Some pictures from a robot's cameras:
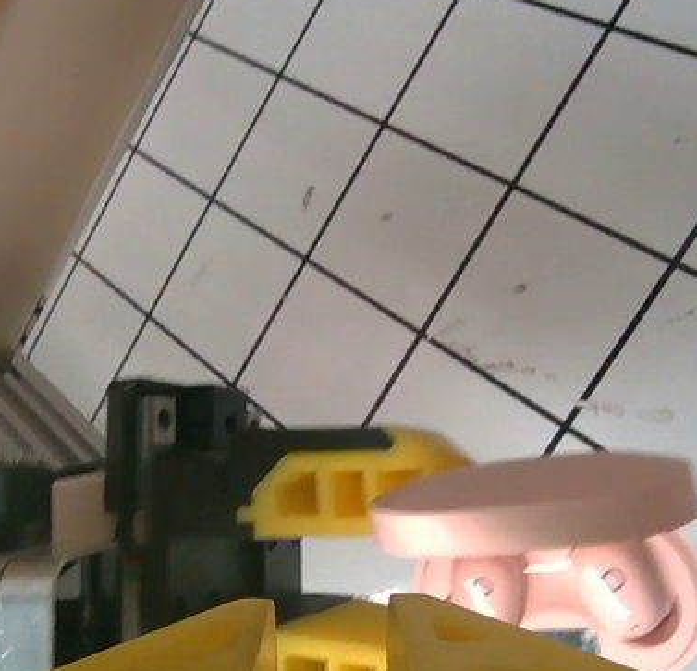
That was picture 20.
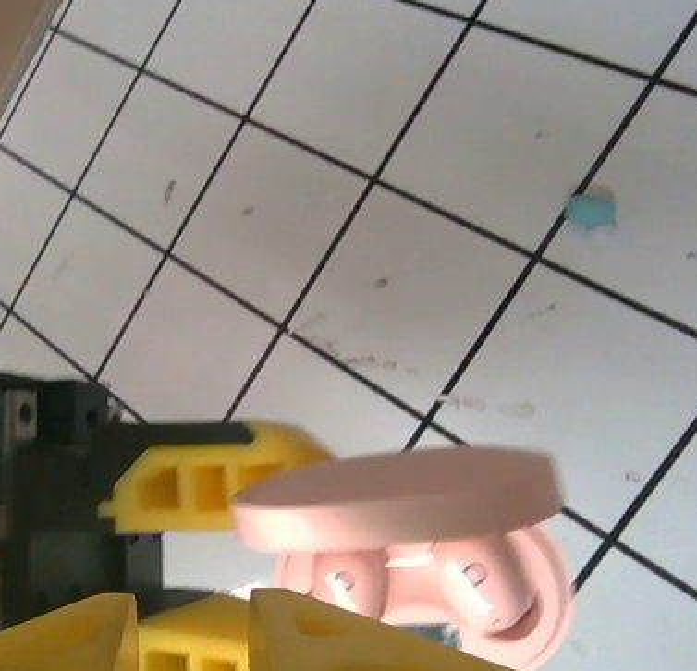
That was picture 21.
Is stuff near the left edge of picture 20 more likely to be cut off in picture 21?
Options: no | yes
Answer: yes
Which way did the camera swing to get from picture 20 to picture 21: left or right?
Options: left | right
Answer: right
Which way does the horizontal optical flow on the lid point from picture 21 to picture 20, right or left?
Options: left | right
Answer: right
